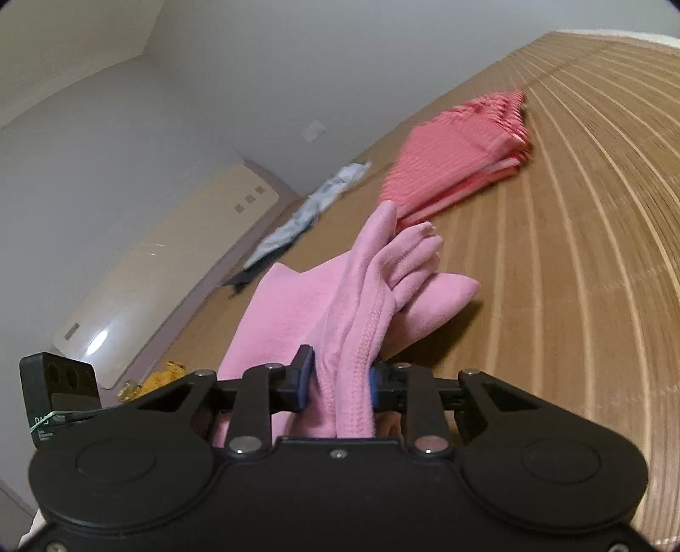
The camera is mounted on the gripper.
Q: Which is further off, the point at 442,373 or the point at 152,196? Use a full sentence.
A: As for the point at 442,373 and the point at 152,196, the farther away is the point at 152,196.
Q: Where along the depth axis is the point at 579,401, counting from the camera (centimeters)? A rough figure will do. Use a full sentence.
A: The point at 579,401 lies at roughly 10 cm from the camera.
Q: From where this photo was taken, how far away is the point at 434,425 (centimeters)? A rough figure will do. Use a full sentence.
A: From the lens, the point at 434,425 is about 6 cm away.
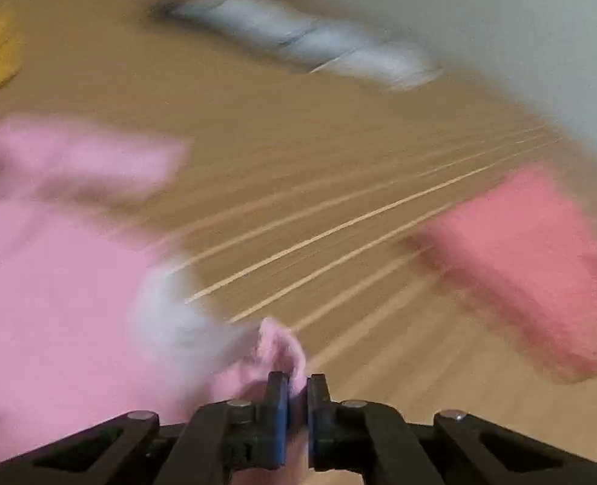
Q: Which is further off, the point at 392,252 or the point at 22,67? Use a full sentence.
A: As for the point at 392,252 and the point at 22,67, the farther away is the point at 22,67.
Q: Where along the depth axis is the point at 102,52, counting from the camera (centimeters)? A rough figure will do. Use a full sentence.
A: The point at 102,52 lies at roughly 60 cm from the camera.
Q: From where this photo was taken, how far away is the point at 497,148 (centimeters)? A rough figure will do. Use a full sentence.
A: From the lens, the point at 497,148 is about 76 cm away.
